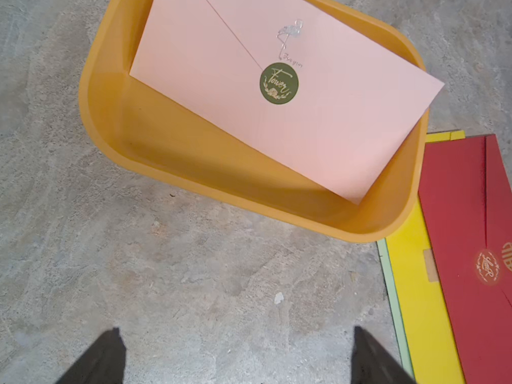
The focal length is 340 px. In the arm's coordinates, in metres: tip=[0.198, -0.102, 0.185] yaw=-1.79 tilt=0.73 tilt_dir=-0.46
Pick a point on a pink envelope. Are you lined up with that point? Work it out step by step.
Pink envelope: pixel (318, 97)
Spot straight below the gripper: (193, 272)
Gap right in the image ≈ 0.089 m
Gap up in the image ≈ 0.121 m
Image right, in the arm's axes = (cos(yaw), sin(yaw)) = (cos(-1.79), sin(-1.79)) = (-0.217, -0.976)
Image up, in the arm's axes = (-sin(yaw), cos(yaw)) = (0.976, -0.217)
Move = gap right * image right + gap up * image up = 0.089 * (-0.217, -0.976) + 0.121 * (0.976, -0.217) = (0.099, -0.113) m
Target = tip + move = (0.198, -0.102) + (0.099, -0.113) = (0.297, -0.215) m
Length of the move = sqrt(0.099^2 + (-0.113)^2) = 0.150 m
Lined up (within 0.02 m)? 0.150 >= 0.02, so no
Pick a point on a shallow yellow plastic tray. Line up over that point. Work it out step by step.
Shallow yellow plastic tray: pixel (145, 131)
Spot straight below the gripper: (193, 272)
Gap right in the image ≈ -0.042 m
Gap up in the image ≈ 0.103 m
Image right, in the arm's axes = (cos(yaw), sin(yaw)) = (cos(-1.79), sin(-1.79)) = (-0.217, -0.976)
Image up, in the arm's axes = (-sin(yaw), cos(yaw)) = (0.976, -0.217)
Move = gap right * image right + gap up * image up = -0.042 * (-0.217, -0.976) + 0.103 * (0.976, -0.217) = (0.110, 0.019) m
Target = tip + move = (0.198, -0.102) + (0.110, 0.019) = (0.308, -0.083) m
Length of the move = sqrt(0.110^2 + 0.019^2) = 0.112 m
Lined up before the move (within 0.02 m)? 0.112 >= 0.02, so no
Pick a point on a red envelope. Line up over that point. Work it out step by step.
Red envelope: pixel (483, 260)
Spot straight below the gripper: (193, 272)
Gap right in the image ≈ 0.265 m
Gap up in the image ≈ 0.003 m
Image right, in the arm's axes = (cos(yaw), sin(yaw)) = (cos(-1.79), sin(-1.79)) = (-0.217, -0.976)
Image up, in the arm's axes = (-sin(yaw), cos(yaw)) = (0.976, -0.217)
Move = gap right * image right + gap up * image up = 0.265 * (-0.217, -0.976) + 0.003 * (0.976, -0.217) = (-0.055, -0.259) m
Target = tip + move = (0.198, -0.102) + (-0.055, -0.259) = (0.143, -0.361) m
Length of the move = sqrt((-0.055)^2 + (-0.259)^2) = 0.265 m
Lined up before the move (within 0.02 m)? 0.265 >= 0.02, so no
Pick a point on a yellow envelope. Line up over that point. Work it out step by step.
Yellow envelope: pixel (436, 364)
Spot straight below the gripper: (193, 272)
Gap right in the image ≈ 0.205 m
Gap up in the image ≈ -0.074 m
Image right, in the arm's axes = (cos(yaw), sin(yaw)) = (cos(-1.79), sin(-1.79)) = (-0.217, -0.976)
Image up, in the arm's axes = (-sin(yaw), cos(yaw)) = (0.976, -0.217)
Move = gap right * image right + gap up * image up = 0.205 * (-0.217, -0.976) + (-0.074) * (0.976, -0.217) = (-0.117, -0.184) m
Target = tip + move = (0.198, -0.102) + (-0.117, -0.184) = (0.081, -0.286) m
Length of the move = sqrt((-0.117)^2 + (-0.184)^2) = 0.218 m
Lined up before the move (within 0.02 m)? 0.218 >= 0.02, so no
